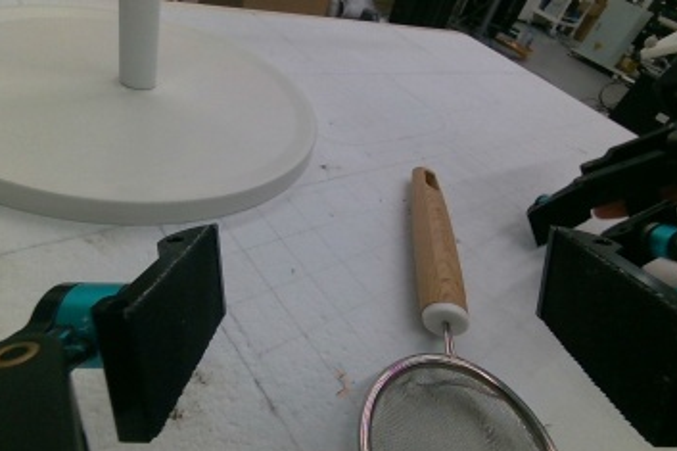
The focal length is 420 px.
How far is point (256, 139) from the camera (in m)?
0.233
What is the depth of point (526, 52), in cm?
392.6
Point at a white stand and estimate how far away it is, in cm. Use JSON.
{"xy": [68, 146], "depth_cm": 18.1}
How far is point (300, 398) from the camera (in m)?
0.142
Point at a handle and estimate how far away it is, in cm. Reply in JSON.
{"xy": [438, 273], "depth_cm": 18.3}
